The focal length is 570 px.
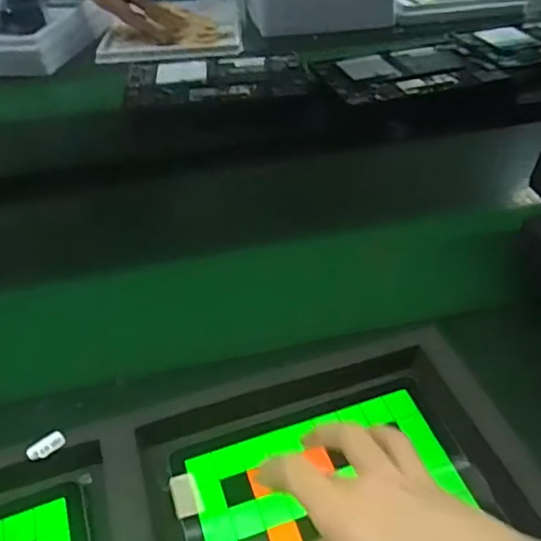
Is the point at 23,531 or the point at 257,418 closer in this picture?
the point at 23,531

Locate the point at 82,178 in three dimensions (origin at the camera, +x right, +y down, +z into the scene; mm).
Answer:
(-245, -120, 747)

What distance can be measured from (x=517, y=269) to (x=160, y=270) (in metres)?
0.337

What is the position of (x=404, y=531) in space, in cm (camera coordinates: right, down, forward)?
(5.7, 11.2, 24.5)

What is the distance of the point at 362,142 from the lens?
2.503 feet

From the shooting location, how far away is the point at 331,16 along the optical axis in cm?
99.4

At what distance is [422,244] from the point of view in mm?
560

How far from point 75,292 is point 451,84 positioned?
56.3cm

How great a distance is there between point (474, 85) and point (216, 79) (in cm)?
35.9

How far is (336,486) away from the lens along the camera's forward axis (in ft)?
0.874

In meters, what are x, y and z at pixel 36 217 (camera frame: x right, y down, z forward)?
(-0.295, -0.067, 0.722)

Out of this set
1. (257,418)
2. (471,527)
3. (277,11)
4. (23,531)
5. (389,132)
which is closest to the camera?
(471,527)

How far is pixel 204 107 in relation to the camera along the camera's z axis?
0.774 metres

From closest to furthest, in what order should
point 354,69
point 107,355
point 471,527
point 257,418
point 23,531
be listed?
point 471,527 < point 23,531 < point 257,418 < point 107,355 < point 354,69

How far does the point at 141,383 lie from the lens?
44.8 centimetres

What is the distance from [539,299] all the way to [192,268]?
325mm

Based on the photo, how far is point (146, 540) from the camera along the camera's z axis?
0.294 m

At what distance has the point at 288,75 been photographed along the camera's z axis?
2.694 feet

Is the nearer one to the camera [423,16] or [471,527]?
[471,527]

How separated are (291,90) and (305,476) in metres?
0.615

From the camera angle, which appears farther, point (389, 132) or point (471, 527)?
point (389, 132)

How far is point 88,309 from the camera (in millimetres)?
550

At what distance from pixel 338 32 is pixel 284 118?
304 mm
